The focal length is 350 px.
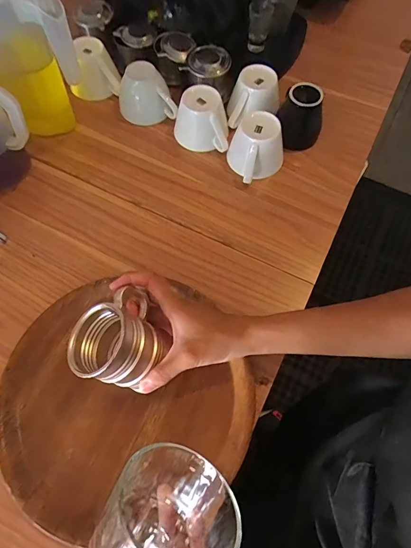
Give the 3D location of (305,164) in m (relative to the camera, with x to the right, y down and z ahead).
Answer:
(0.162, -0.177, 0.570)

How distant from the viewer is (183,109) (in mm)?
553

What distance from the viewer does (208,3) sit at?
25.25 inches

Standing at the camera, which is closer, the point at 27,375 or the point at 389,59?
the point at 27,375

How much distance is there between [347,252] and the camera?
1620 mm

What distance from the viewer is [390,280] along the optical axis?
155.2 cm

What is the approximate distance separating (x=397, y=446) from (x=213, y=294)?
26.7 cm

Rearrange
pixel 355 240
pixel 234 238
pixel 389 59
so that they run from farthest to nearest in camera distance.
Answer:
pixel 355 240 → pixel 389 59 → pixel 234 238

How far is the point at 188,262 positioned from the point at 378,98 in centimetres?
47.0

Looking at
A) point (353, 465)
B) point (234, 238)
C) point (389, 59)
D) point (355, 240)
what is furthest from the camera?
point (355, 240)

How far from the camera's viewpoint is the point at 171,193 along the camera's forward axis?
55.1 centimetres

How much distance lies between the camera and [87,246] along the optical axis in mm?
510

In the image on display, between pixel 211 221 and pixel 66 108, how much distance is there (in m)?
0.310

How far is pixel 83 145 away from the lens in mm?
587

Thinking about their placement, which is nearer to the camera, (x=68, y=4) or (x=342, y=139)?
(x=342, y=139)

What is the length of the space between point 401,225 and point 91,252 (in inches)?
62.76

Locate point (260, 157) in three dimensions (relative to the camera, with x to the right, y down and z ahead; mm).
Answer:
(83, -175, 531)

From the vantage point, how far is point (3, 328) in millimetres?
463

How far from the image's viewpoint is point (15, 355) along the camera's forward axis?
0.428 meters

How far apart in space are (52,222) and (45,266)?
7.3 cm

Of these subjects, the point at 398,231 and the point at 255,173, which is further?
the point at 398,231

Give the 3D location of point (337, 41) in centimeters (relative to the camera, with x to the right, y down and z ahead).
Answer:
(26.0, -45.8, 69.4)

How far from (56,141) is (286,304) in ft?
1.496
